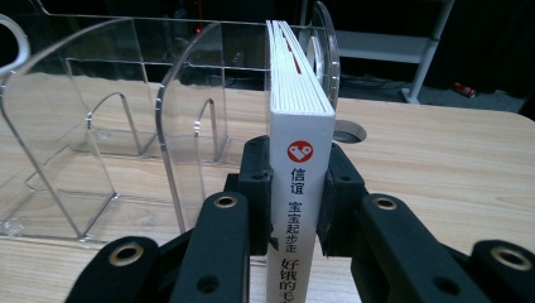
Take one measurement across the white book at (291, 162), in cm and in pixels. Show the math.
Real size ~ 1.6 cm
Edges: (271, 162), (328, 162)
Size in pixels = 328 - 271 = 57 px
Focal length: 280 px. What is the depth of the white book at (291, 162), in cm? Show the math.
Depth = focal length * real size / size in pixels = 280 * 1.6 / 57 = 7.9 cm
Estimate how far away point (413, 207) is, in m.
0.239
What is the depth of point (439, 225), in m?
0.225
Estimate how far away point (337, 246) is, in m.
0.083
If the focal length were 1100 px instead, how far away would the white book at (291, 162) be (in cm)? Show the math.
Depth = focal length * real size / size in pixels = 1100 * 1.6 / 57 = 30.9 cm
